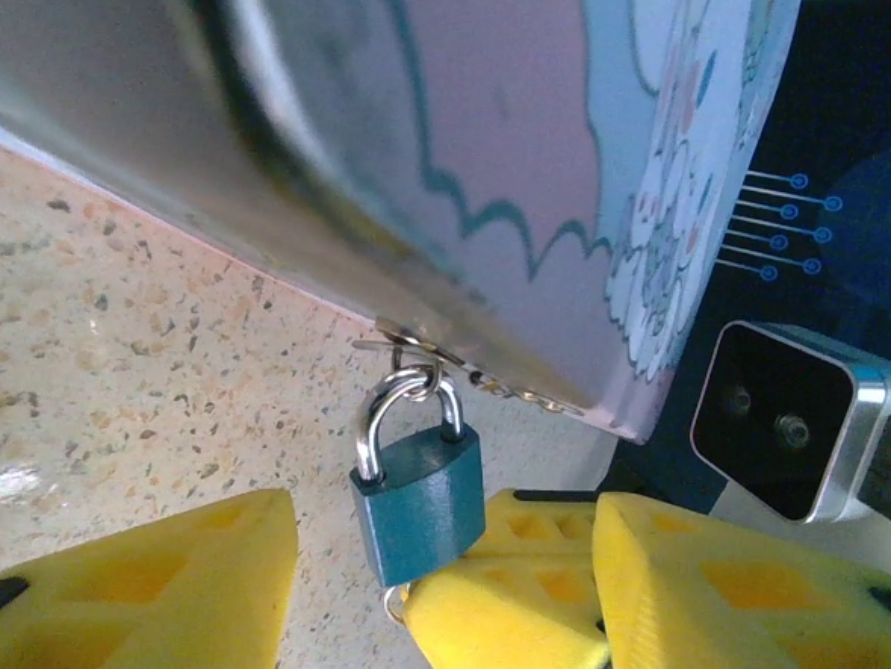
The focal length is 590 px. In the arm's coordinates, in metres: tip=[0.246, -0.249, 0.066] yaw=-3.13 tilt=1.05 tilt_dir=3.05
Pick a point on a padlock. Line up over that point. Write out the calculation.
Padlock: pixel (416, 491)
Spot straight below the gripper: (199, 399)
Gap right in the picture ~ 0.008 m
Gap up in the picture ~ -0.006 m
Picture right, in the arm's axes = (cos(yaw), sin(yaw)) = (cos(-3.13), sin(-3.13)) = (-1.000, -0.012)
Picture up, in the arm's axes = (-sin(yaw), cos(yaw)) = (0.012, -1.000)
Move = gap right * picture right + gap up * picture up = 0.008 * (-1.000, -0.012) + (-0.006) * (0.012, -1.000) = (-0.008, 0.006) m
Goal = tip + move = (0.246, -0.249) + (-0.008, 0.006) = (0.238, -0.243) m
Distance to move = sqrt((-0.008)**2 + 0.006**2) = 0.010 m
Lined up before the move (within 0.02 m)? 0.010 < 0.02, so yes
